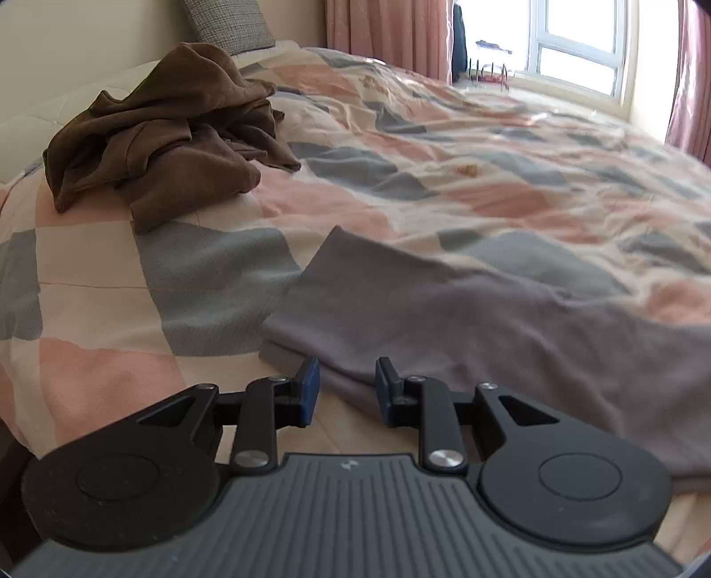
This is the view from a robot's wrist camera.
Input: Estimate the camera's range to the grey garment seen at (444, 311). I need it in cm. Leave out the unit.
Output: 20.0
Input: Point (606, 193) — depth? I need it in cm. Leave out the unit.
Output: 44.4
Input: distance camera point (429, 225)
I need it in cm. Leave out the unit.
Output: 32.3
Input: Is point (155, 302) further back in the scene than point (377, 41)?
Output: No.
Input: Estimate, in the real 3D scene, the distance from point (422, 24) to the grey garment seen at (444, 311). I need it in cm. Leave out the unit.
Output: 181.8
